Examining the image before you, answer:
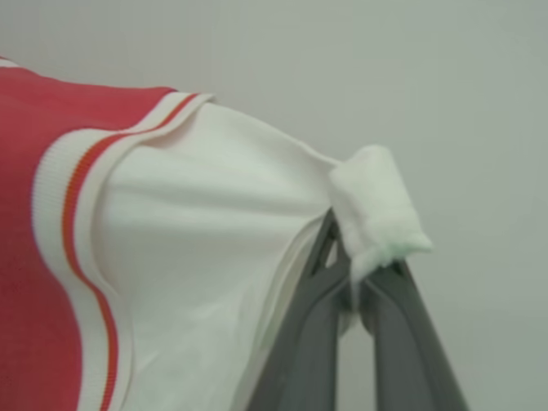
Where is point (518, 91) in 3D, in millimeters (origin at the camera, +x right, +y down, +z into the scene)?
(152, -72, 224)

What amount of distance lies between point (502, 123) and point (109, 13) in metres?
0.256

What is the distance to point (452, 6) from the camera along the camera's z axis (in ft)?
0.733

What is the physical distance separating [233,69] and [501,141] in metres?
0.177

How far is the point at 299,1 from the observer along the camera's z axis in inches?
9.54

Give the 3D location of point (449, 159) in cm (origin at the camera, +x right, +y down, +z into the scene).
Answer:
(11.3, -3.0, 24.2)

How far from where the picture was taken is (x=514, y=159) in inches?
9.14

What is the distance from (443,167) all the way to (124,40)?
217 mm

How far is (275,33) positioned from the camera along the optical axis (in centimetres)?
24.8

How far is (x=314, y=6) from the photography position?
0.241 meters

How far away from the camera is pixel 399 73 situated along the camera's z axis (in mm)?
238

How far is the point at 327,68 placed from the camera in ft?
0.808

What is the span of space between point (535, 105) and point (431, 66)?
7.1cm

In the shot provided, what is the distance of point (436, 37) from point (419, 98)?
39 mm

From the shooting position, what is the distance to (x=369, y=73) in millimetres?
242

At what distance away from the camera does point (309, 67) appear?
0.814ft

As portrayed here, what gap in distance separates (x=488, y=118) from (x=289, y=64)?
0.131 m

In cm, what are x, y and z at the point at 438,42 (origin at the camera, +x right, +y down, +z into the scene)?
(10.1, -10.2, 23.0)
